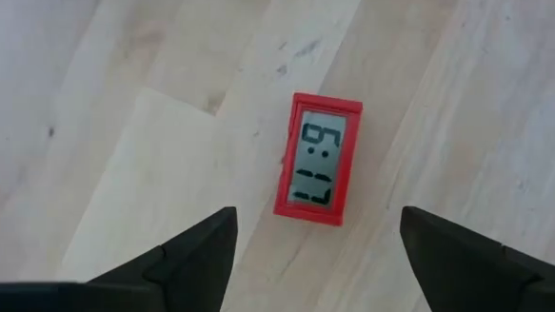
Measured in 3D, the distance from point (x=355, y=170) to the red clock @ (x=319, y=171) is 3 centimeters.
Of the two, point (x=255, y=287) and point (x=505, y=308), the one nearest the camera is point (x=505, y=308).
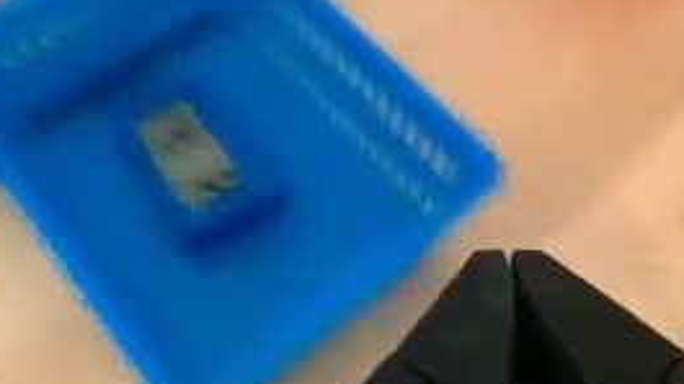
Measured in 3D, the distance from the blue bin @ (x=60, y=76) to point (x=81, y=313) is 8 centimeters.
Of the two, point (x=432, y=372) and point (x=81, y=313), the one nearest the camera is point (x=432, y=372).
